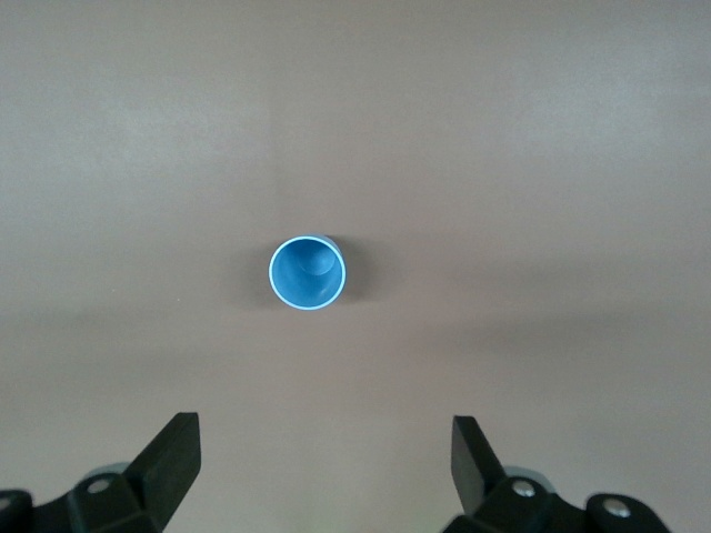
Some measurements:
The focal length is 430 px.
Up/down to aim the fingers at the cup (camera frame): Up.
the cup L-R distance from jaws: Left by 5.1 cm.
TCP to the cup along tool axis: 39.3 cm.
